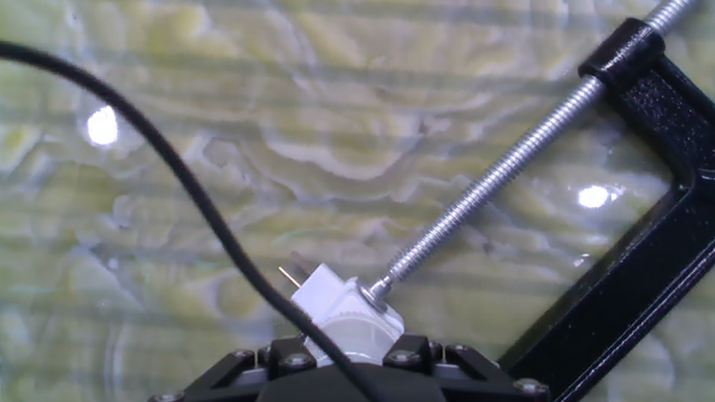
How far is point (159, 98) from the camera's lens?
32.9 centimetres

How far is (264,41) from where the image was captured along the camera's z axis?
0.324 metres

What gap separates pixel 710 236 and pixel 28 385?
40.8 cm

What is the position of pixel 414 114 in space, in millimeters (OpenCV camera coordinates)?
(34, -51, 320)

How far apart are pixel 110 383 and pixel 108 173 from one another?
127 millimetres

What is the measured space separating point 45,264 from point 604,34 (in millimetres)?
359

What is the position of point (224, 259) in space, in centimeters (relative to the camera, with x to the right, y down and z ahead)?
(-8.0, 3.5, 32.8)

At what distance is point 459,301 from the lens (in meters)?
0.322

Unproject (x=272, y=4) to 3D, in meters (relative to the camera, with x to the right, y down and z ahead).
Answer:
(-0.051, -0.117, 0.324)

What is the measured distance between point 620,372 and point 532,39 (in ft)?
0.654

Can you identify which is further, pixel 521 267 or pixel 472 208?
pixel 521 267

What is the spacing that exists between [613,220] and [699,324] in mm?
77

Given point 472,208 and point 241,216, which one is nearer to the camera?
point 472,208

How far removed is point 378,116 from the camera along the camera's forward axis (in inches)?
12.64

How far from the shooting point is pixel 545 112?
315 mm

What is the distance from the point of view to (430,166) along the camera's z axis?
12.60 inches

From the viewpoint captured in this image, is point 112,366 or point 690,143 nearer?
point 690,143

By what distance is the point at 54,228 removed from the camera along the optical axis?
33.4 cm

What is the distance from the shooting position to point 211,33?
1.070 ft

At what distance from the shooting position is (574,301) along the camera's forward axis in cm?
30.6

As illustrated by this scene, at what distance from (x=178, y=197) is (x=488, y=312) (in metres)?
0.197
